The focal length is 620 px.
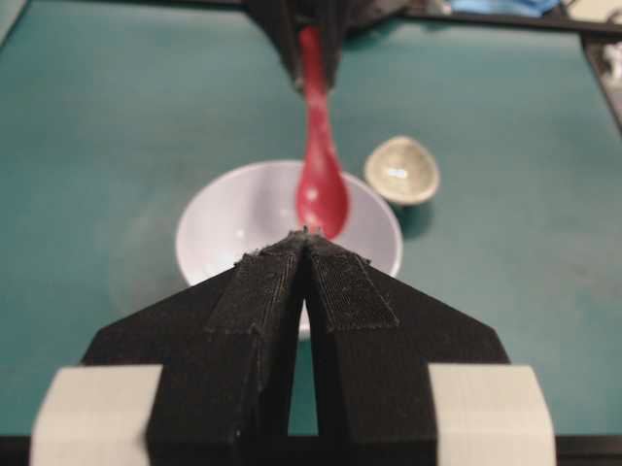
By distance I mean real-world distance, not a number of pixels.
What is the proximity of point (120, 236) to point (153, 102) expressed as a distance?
0.171 metres

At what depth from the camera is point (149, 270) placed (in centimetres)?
42.4

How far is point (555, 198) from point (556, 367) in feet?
0.553

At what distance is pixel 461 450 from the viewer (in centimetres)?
6.3

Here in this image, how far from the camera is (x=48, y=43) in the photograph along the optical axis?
2.068 ft

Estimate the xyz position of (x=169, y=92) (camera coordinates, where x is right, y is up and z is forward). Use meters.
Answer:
(-0.122, 0.128, 0.580)

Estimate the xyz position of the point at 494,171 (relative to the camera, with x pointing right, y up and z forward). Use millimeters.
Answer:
(164, 49, 523)

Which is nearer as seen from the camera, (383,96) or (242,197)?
(242,197)

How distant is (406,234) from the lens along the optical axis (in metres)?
0.464

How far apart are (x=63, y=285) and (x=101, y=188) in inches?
3.85

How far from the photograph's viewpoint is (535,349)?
0.395 m

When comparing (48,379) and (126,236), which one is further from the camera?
(126,236)

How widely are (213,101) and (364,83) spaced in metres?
0.152

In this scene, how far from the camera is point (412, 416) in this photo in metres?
0.065

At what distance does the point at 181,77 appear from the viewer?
23.60 inches

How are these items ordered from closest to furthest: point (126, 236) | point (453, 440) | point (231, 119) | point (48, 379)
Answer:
1. point (453, 440)
2. point (48, 379)
3. point (126, 236)
4. point (231, 119)

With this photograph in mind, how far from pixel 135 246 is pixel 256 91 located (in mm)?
219

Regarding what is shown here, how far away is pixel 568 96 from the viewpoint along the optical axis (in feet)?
2.025

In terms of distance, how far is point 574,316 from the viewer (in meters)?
0.417

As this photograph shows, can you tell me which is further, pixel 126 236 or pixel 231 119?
pixel 231 119

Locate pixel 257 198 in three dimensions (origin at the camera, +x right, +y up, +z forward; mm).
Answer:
(-30, 21, 432)

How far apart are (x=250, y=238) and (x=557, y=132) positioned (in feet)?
1.055

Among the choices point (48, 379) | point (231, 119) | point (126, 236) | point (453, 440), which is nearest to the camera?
point (453, 440)
